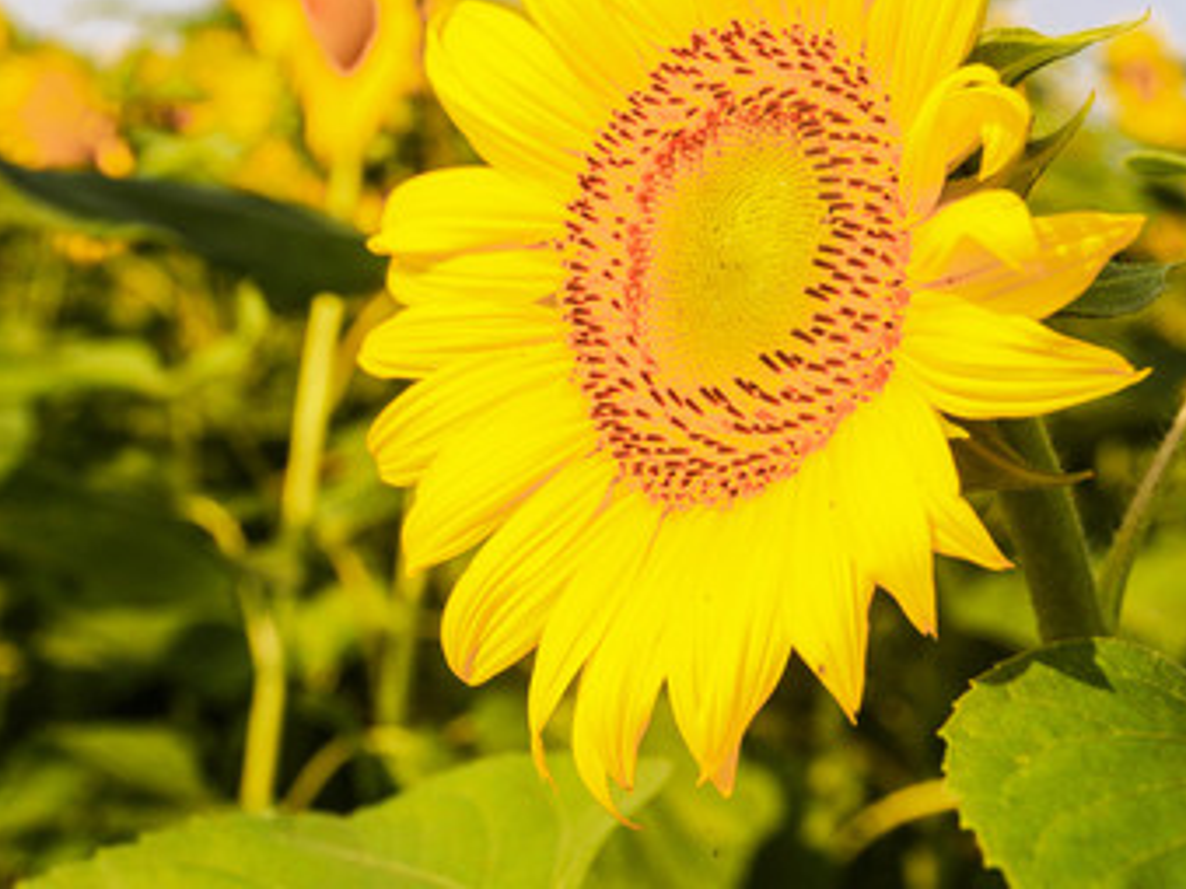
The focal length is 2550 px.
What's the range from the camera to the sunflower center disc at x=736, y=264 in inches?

18.2

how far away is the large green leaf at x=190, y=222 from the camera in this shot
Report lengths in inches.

24.2

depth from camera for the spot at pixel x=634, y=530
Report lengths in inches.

17.9

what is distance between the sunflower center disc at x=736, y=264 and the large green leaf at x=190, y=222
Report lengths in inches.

7.6

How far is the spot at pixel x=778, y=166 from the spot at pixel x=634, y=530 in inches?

2.8

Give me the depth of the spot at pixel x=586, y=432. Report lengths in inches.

18.6

